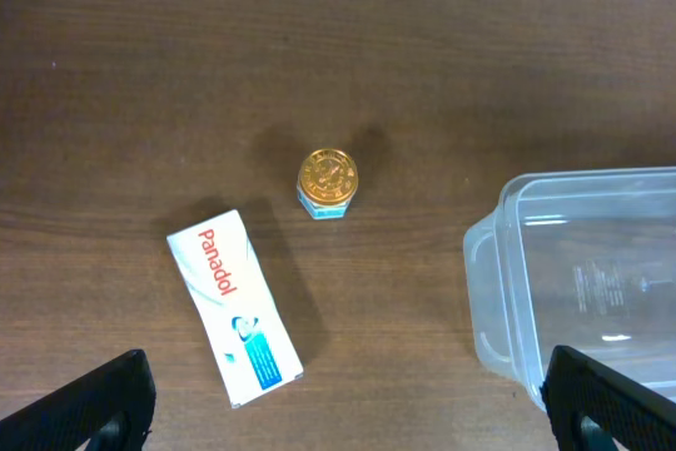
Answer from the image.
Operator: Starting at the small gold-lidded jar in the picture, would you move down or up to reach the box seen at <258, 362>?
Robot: Down
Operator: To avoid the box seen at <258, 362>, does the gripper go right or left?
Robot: Right
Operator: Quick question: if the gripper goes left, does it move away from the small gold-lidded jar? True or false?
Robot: False
